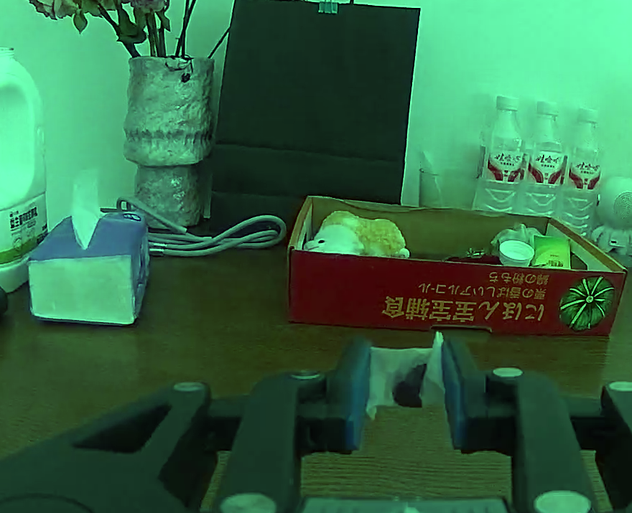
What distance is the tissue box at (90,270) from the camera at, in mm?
roughly 433 mm
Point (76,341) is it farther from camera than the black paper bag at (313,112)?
no
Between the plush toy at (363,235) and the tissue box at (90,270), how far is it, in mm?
roughly 319 mm
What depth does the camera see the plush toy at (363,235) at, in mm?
roughly 627 mm
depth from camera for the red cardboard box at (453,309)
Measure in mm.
roughly 477 mm
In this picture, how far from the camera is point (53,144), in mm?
roughly 833 mm
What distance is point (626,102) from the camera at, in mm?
roughly 707 mm
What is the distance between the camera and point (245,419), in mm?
roughly 86 mm
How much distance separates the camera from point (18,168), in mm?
roughly 495 mm
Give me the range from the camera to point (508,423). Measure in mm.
roughly 90 mm
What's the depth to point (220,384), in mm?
roughly 386 mm
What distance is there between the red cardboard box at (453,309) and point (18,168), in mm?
roughly 460 mm
